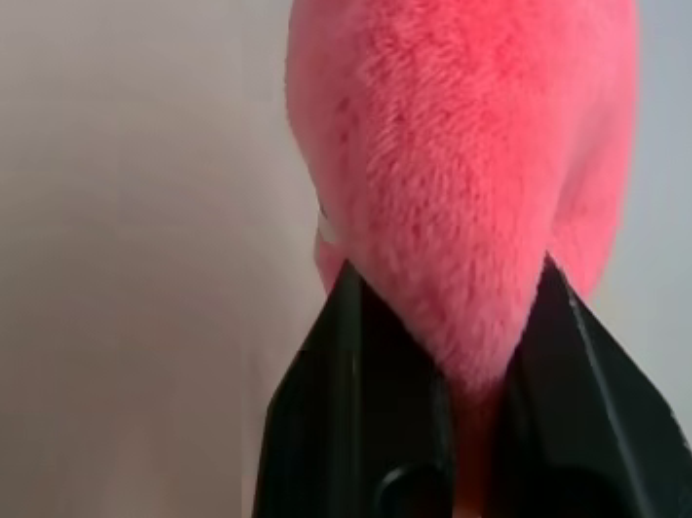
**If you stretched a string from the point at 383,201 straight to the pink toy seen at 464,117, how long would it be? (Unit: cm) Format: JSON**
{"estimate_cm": 0.9}

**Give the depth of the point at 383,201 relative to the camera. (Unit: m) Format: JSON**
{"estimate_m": 0.062}

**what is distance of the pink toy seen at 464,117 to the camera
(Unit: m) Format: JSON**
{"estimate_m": 0.061}

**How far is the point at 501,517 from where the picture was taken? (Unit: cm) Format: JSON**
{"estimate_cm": 6.7}

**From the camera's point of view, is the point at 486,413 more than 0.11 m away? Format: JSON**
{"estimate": false}

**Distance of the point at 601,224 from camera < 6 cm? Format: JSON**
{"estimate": false}

